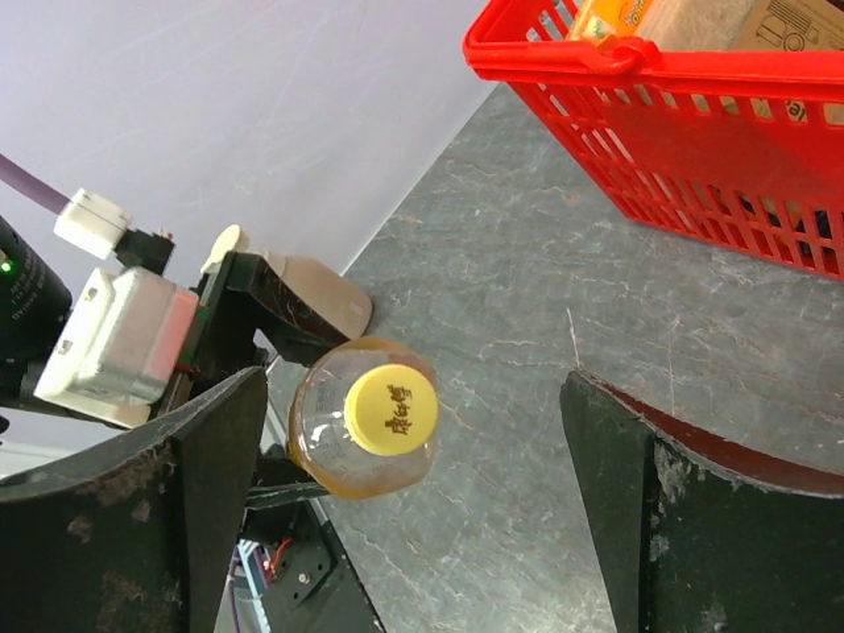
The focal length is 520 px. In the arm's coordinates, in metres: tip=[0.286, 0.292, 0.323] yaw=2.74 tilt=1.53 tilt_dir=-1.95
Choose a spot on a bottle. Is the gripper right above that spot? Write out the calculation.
Bottle: pixel (361, 425)
Spot straight below the gripper: (679, 558)
Error right in the image ≈ -0.028 m
Error up in the image ≈ -0.003 m
Image right, in the arm's axes = (cos(yaw), sin(yaw)) = (cos(2.74), sin(2.74)) = (-0.920, 0.391)
Image up, in the arm's axes = (-sin(yaw), cos(yaw)) = (-0.391, -0.920)
Move = error right * image right + error up * image up = -0.028 * (-0.920, 0.391) + (-0.003) * (-0.391, -0.920) = (0.027, -0.008) m
Goal = tip + move = (0.286, 0.292) + (0.027, -0.008) = (0.313, 0.284) m
Length of the move = sqrt(0.027^2 + (-0.008)^2) = 0.028 m
Lined up (within 0.02 m)? 0.028 >= 0.02, so no
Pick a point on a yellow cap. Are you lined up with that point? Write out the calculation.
Yellow cap: pixel (391, 409)
Spot straight below the gripper: (679, 558)
Error right in the image ≈ -0.020 m
Error up in the image ≈ 0.003 m
Image right, in the arm's axes = (cos(yaw), sin(yaw)) = (cos(2.74), sin(2.74)) = (-0.920, 0.391)
Image up, in the arm's axes = (-sin(yaw), cos(yaw)) = (-0.391, -0.920)
Move = error right * image right + error up * image up = -0.020 * (-0.920, 0.391) + 0.003 * (-0.391, -0.920) = (0.017, -0.011) m
Goal = tip + move = (0.286, 0.292) + (0.017, -0.011) = (0.303, 0.281) m
Length of the move = sqrt(0.017^2 + (-0.011)^2) = 0.02025 m
Lined up (within 0.02 m)? 0.02025 >= 0.02, so no
